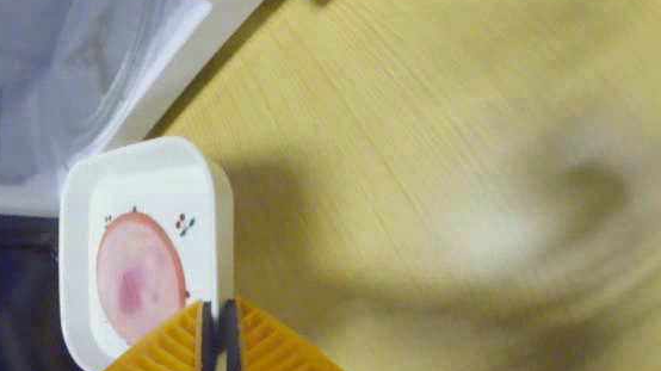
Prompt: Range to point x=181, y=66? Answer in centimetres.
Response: About 26.1cm.

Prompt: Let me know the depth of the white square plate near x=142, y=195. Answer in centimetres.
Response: That's 19.8cm.

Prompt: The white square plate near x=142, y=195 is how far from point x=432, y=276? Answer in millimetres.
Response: roughly 166mm

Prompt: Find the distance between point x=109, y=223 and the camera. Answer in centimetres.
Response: Roughly 21.0cm from the viewpoint.

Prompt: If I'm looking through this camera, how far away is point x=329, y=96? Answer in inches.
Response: 9.4in, roughly.

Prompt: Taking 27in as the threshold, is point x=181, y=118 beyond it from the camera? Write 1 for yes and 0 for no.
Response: 0

